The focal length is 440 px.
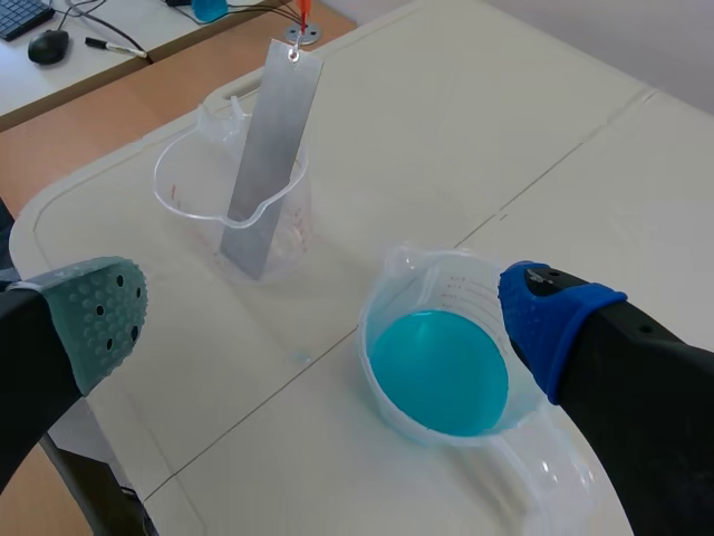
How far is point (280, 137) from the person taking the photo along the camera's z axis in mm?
246

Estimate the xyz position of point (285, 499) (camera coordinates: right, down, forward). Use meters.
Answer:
(-0.044, 0.132, 0.244)

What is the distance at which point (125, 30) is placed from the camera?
860mm

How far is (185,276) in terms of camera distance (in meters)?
0.321

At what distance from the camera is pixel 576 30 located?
23.00 inches

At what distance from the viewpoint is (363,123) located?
1.342 ft

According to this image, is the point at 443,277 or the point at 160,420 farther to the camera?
the point at 160,420

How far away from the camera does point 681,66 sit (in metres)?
0.518

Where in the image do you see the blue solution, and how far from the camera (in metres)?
(437,372), 0.246 metres

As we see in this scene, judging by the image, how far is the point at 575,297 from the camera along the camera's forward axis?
0.286ft

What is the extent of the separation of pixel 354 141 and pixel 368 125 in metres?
0.025

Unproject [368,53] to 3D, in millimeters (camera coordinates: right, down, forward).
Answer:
(6, -228, 467)

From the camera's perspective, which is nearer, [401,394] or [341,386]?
[401,394]

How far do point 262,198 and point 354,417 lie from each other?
146 millimetres

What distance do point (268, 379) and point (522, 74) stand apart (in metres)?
0.391

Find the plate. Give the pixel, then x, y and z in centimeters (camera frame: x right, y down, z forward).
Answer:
(269, 156), at (-5.5, -6.3, 25.5)

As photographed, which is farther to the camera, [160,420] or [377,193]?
[377,193]

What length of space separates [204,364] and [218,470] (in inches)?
2.63

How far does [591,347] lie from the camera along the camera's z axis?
0.084 meters
